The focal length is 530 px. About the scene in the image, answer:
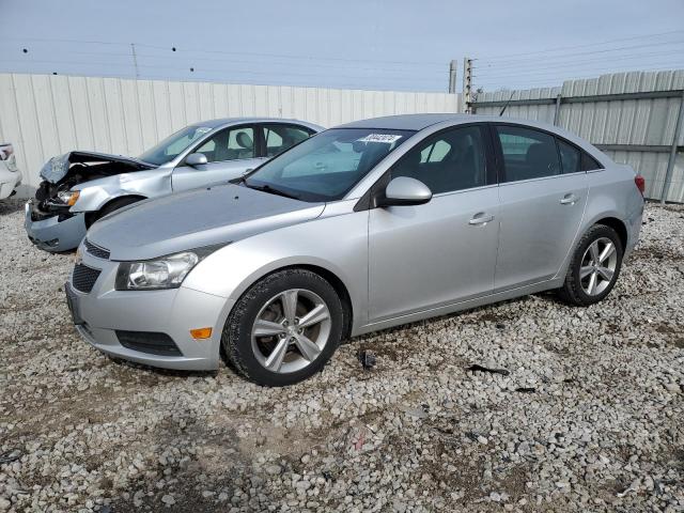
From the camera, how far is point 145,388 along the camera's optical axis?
322cm

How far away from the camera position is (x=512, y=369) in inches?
140

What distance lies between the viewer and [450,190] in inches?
143

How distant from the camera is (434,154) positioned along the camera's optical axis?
367 centimetres

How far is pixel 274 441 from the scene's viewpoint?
2.73 meters

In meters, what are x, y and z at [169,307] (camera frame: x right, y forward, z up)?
(-0.93, 2.83, -0.27)

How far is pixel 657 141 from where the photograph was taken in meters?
9.52

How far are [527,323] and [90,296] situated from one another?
10.7 ft

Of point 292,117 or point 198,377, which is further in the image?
point 292,117

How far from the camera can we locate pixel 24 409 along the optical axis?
301 cm

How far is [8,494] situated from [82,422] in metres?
0.57

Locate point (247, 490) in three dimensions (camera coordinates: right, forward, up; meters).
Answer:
(-0.43, 2.38, -1.06)

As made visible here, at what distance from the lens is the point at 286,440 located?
2.74 m

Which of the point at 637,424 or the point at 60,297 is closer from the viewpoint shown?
the point at 637,424

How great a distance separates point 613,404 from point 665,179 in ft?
26.3

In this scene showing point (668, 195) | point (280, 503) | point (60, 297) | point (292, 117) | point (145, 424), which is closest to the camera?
point (280, 503)

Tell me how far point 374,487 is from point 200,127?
5494 mm

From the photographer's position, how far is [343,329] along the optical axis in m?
3.43

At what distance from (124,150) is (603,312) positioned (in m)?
9.49

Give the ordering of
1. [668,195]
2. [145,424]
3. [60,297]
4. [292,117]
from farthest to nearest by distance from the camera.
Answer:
[292,117] → [668,195] → [60,297] → [145,424]

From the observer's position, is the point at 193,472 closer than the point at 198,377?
Yes

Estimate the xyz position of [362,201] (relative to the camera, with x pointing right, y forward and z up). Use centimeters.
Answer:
(13, 328, 34)

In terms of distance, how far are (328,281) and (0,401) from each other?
206cm
